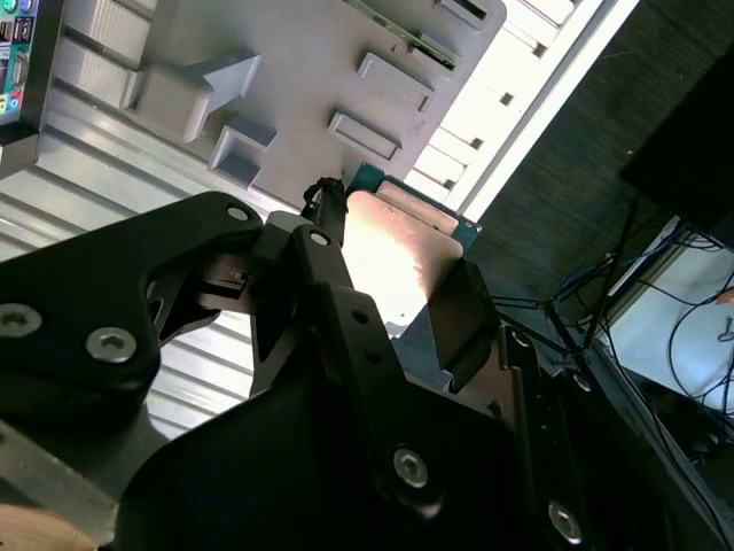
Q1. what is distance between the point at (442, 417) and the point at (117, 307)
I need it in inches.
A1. about 2.4 inches

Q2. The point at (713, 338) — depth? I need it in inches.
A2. about 52.8 inches

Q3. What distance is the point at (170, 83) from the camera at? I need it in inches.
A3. about 8.2 inches

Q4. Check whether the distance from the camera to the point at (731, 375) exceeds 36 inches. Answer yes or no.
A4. yes

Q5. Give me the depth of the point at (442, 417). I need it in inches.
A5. about 3.4 inches

